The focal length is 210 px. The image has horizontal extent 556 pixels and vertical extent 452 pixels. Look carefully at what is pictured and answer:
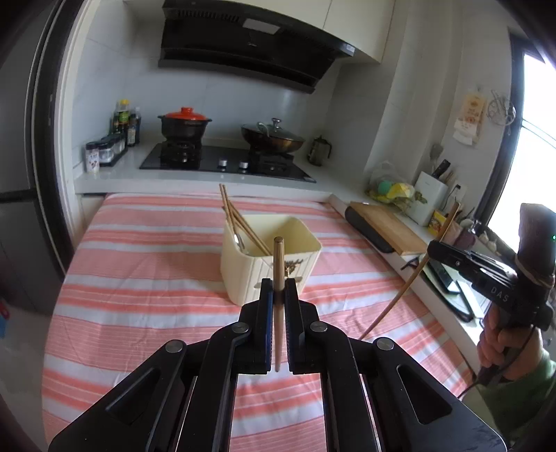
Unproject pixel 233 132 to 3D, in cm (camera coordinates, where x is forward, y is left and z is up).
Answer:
(115.5, 25.0, 57.4)

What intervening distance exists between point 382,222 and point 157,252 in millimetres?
719

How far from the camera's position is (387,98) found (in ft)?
2.63

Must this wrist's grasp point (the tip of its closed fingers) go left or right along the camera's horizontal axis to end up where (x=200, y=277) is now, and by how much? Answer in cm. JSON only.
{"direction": "left", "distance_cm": 15.3}

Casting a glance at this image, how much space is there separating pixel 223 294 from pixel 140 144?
0.99 m

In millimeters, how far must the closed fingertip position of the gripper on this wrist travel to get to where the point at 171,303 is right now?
297

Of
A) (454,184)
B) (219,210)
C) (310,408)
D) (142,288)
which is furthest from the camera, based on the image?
(454,184)

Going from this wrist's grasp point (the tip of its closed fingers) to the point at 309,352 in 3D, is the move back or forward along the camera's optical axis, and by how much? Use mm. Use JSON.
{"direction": "back", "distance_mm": 59}

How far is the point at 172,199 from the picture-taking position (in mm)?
635

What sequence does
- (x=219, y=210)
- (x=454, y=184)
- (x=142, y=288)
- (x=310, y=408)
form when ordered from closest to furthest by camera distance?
1. (x=310, y=408)
2. (x=142, y=288)
3. (x=219, y=210)
4. (x=454, y=184)

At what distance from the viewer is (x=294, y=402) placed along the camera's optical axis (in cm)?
24.4

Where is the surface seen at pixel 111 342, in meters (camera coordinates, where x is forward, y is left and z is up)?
(0.231, 0.263, -0.179)

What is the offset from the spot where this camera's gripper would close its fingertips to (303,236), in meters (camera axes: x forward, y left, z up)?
(0.307, -0.057, 0.022)

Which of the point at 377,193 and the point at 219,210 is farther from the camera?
the point at 377,193

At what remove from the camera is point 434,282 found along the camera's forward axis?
47.0 cm

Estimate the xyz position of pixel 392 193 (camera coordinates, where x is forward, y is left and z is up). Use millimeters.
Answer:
(897, -548, 175)

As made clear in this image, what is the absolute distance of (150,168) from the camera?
67.1 centimetres

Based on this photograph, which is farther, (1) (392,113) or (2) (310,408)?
(1) (392,113)

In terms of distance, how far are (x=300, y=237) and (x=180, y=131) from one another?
692 millimetres

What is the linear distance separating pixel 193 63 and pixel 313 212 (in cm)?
94.8

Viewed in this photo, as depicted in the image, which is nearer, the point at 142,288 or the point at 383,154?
the point at 142,288

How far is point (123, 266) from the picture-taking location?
36.3 centimetres

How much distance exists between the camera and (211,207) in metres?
0.65

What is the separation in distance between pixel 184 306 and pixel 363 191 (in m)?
1.01

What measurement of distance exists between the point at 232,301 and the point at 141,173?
0.56 meters

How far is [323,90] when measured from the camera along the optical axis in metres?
1.16

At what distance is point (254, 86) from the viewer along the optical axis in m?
1.03
